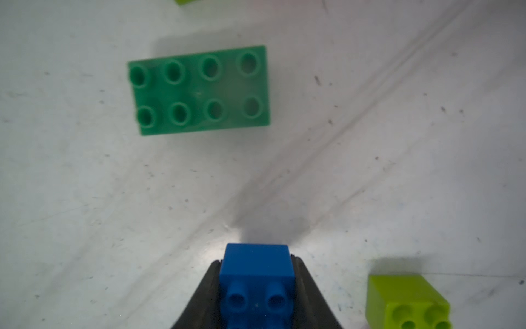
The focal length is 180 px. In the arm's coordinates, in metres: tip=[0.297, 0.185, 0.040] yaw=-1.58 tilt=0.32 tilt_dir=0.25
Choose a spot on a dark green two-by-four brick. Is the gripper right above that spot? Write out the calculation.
Dark green two-by-four brick: pixel (199, 89)
Spot straight below the gripper: (257, 269)
Gap right in the picture: about -0.027 m
Gap up in the picture: about 0.083 m
Picture right, in the arm's axes = (cos(yaw), sin(yaw)) = (cos(-1.58), sin(-1.58)) = (-0.009, -1.000)
Picture up, in the arm's axes = (-sin(yaw), cos(yaw)) = (1.000, -0.009)
Move = gap right * picture right + gap up * picture up = -0.027 * (-0.009, -1.000) + 0.083 * (1.000, -0.009) = (0.083, 0.026) m
New position = tip + move = (0.297, 0.185) + (0.083, 0.026) = (0.380, 0.211) m
Distance to move = sqrt(0.083^2 + 0.026^2) = 0.087 m
Lined up (within 0.02 m)? 0.087 >= 0.02, so no
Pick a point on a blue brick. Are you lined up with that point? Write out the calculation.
Blue brick: pixel (256, 273)
Spot straight below the gripper: (257, 269)
Gap right in the picture: about 0.001 m
Gap up in the picture: about 0.010 m, ignoring height (the point only appears below the landing spot because of the viewpoint)
Picture right, in the arm's axes = (cos(yaw), sin(yaw)) = (cos(-1.58), sin(-1.58)) = (-0.009, -1.000)
Picture up, in the arm's axes = (-sin(yaw), cos(yaw)) = (1.000, -0.009)
Move = gap right * picture right + gap up * picture up = 0.001 * (-0.009, -1.000) + 0.010 * (1.000, -0.009) = (0.010, -0.001) m
New position = tip + move = (0.297, 0.185) + (0.010, -0.001) = (0.307, 0.184) m
Distance to move = sqrt(0.010^2 + (-0.001)^2) = 0.010 m
Lined up (within 0.02 m)? 0.010 < 0.02, so yes
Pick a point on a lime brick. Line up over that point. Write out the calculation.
Lime brick: pixel (407, 301)
Spot straight below the gripper: (257, 269)
Gap right in the picture: about 0.080 m
Gap up in the picture: about -0.018 m
Picture right, in the arm's axes = (cos(yaw), sin(yaw)) = (cos(-1.58), sin(-1.58)) = (-0.009, -1.000)
Picture up, in the arm's axes = (-sin(yaw), cos(yaw)) = (1.000, -0.009)
Move = gap right * picture right + gap up * picture up = 0.080 * (-0.009, -1.000) + (-0.018) * (1.000, -0.009) = (-0.019, -0.080) m
New position = tip + move = (0.297, 0.185) + (-0.019, -0.080) = (0.278, 0.105) m
Distance to move = sqrt((-0.019)^2 + (-0.080)^2) = 0.082 m
Already lined up (within 0.02 m)? 0.082 >= 0.02, so no
